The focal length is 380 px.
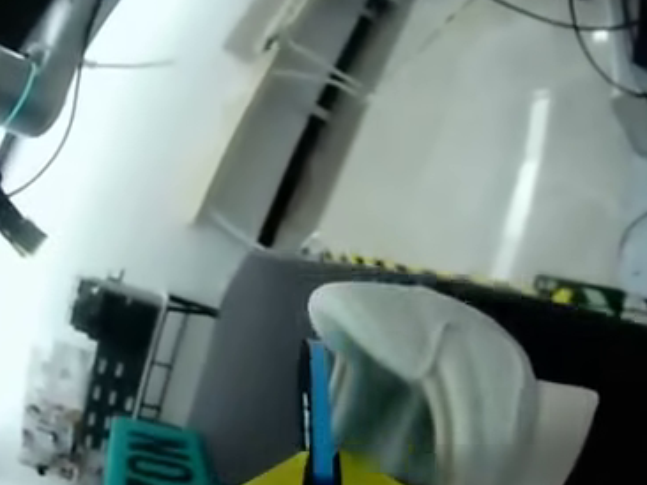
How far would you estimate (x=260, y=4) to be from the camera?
290.6cm

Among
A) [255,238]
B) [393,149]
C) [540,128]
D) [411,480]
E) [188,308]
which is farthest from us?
[255,238]

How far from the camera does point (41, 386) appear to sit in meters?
2.222

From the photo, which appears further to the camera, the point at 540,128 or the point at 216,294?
the point at 216,294

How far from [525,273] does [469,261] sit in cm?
25.2

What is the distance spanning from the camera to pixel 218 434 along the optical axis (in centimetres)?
48.8

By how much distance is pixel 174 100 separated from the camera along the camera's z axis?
2663 millimetres

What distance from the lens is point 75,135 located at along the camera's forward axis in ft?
7.726

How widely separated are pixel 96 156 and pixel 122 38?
3.497 feet

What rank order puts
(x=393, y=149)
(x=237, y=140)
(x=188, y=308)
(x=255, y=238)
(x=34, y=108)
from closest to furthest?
1. (x=34, y=108)
2. (x=393, y=149)
3. (x=237, y=140)
4. (x=188, y=308)
5. (x=255, y=238)

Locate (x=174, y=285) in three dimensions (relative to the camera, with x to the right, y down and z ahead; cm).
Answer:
(-114.5, 30.1, 269.5)

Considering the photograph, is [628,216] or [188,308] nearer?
[628,216]

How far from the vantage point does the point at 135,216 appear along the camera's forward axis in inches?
101.12

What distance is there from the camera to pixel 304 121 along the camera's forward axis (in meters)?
3.121

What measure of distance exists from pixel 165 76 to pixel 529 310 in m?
3.140

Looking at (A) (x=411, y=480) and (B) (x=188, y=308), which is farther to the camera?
(B) (x=188, y=308)

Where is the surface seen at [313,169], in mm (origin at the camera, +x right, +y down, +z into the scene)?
(-76, -588, 2944)

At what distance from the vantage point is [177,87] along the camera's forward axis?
2670mm

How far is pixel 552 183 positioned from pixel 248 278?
0.969m

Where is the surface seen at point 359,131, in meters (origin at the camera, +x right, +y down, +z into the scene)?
(0.244, -0.767, 2.491)

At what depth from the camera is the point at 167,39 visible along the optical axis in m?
2.609

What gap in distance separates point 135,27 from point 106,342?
8.335ft

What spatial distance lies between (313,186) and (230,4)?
6.271 ft
